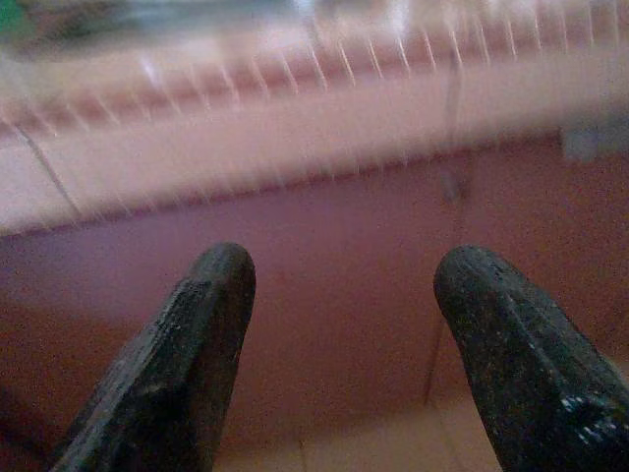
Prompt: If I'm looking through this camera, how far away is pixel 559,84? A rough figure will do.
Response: 30 centimeters.

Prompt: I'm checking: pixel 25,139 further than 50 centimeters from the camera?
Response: No.

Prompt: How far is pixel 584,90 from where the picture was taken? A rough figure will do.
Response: 30 centimeters.

